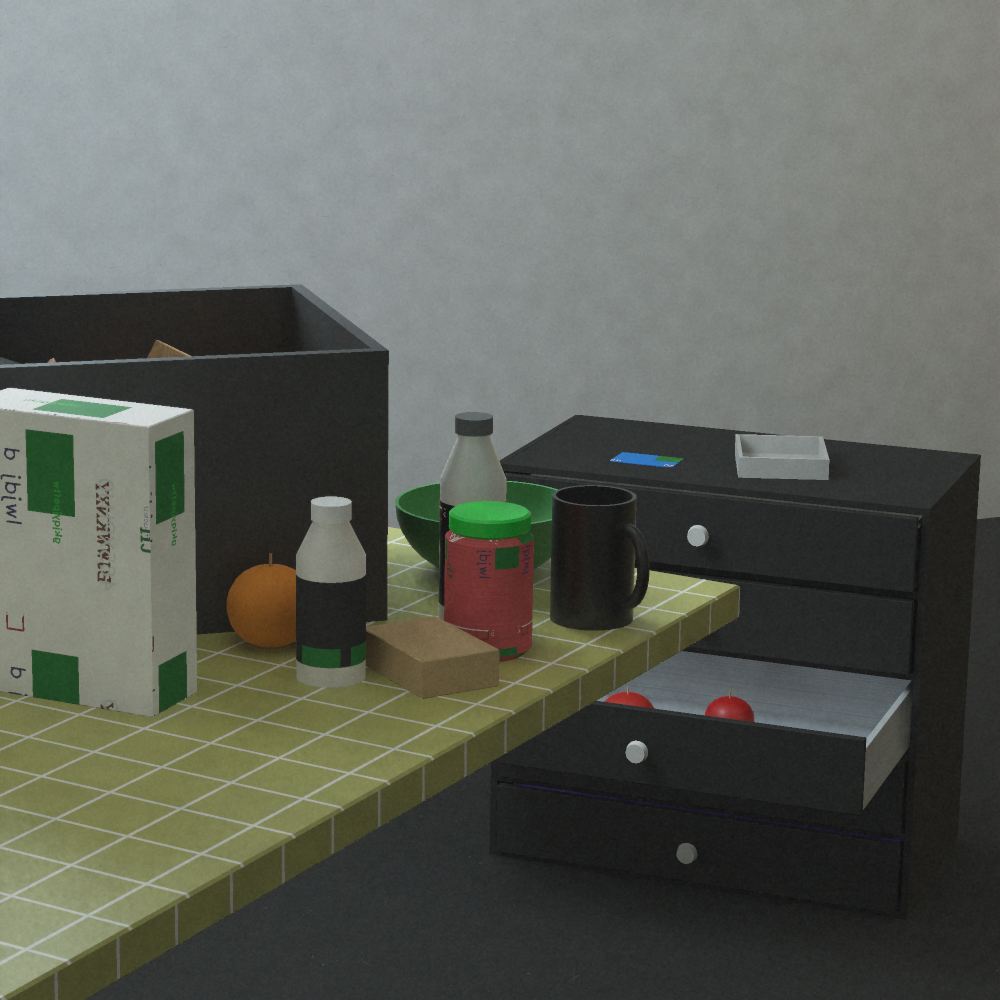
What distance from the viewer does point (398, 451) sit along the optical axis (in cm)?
499.1

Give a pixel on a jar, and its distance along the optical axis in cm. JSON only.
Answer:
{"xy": [491, 574], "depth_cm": 209.6}

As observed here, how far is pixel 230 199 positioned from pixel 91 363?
2685 mm

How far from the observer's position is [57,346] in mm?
2381

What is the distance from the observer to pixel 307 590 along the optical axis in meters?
2.042

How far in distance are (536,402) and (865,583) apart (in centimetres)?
167.2

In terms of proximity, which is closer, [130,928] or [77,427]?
[130,928]

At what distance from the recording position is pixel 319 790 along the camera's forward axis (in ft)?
6.055

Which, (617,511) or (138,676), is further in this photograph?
(617,511)

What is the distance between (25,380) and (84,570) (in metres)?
0.188

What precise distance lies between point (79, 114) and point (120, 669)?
276.3cm

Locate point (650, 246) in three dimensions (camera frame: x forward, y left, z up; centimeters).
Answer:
(510.2, -27.7, 46.6)

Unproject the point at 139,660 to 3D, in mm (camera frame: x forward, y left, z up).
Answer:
(1976, 257, -114)

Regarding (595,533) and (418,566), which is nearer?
(595,533)

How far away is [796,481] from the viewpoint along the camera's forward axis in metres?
3.568

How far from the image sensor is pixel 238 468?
2.153m

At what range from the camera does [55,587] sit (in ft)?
6.534

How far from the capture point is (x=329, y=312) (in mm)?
2316

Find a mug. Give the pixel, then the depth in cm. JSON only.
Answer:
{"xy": [596, 558], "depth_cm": 218.8}
